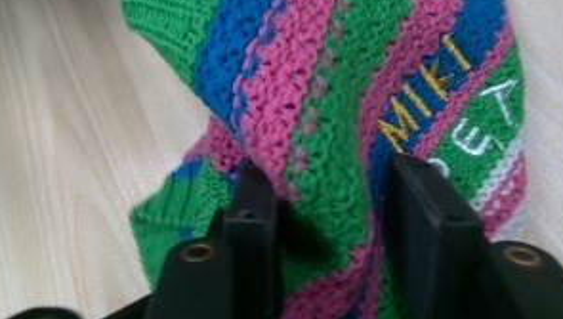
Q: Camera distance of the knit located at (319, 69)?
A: Approximately 3.1 inches
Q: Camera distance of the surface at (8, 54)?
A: Approximately 7.9 inches
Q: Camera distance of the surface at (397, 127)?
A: Approximately 3.7 inches
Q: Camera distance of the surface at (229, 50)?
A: Approximately 3.2 inches
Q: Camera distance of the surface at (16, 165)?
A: Approximately 7.1 inches
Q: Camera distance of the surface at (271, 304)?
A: Approximately 2.9 inches
